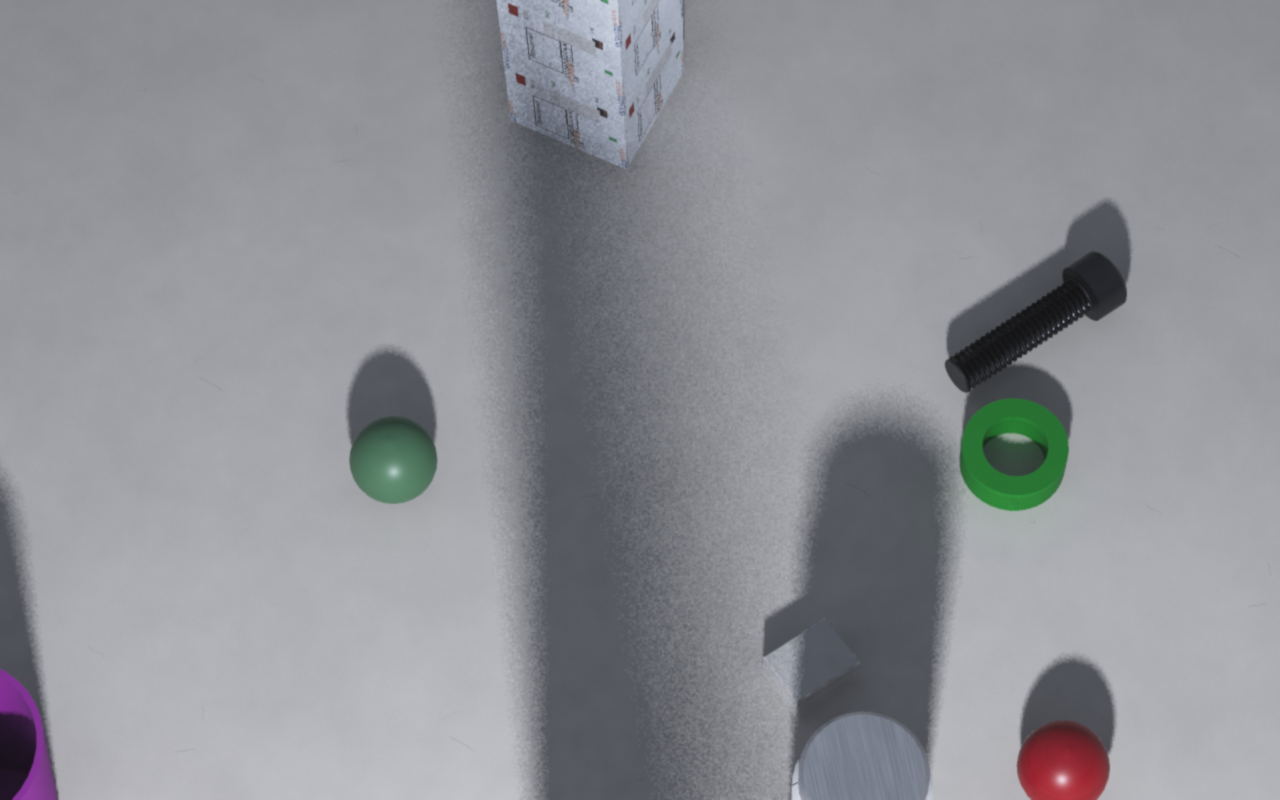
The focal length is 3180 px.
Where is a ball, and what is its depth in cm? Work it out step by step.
Position in the image: (393, 460)
Opposite edges: (362, 429), (424, 490)
Size in the image = sqrt((424 - 362)**2 + (490 - 429)**2) = 87 px
True size ~ 4.2 cm
Depth = focal length * true size / size in the image = 3180 * 4.2 / 87 = 153.5 cm
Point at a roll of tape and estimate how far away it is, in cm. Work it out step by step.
Position in the image: (1023, 424)
Opposite edges: (1002, 509), (1024, 400)
Size in the image = sqrt((1024 - 1002)**2 + (509 - 400)**2) = 111 px
True size ~ 5.5 cm
Depth = focal length * true size / size in the image = 3180 * 5.5 / 111 = 157.6 cm
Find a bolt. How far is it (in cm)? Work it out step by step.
Position in the image: (1041, 320)
Opposite edges: (951, 378), (1118, 270)
Size in the image = sqrt((1118 - 951)**2 + (378 - 270)**2) = 199 px
True size ~ 10.0 cm
Depth = focal length * true size / size in the image = 3180 * 10.0 / 199 = 159.8 cm
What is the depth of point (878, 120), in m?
1.648
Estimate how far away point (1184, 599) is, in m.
1.528
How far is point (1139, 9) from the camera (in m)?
1.674
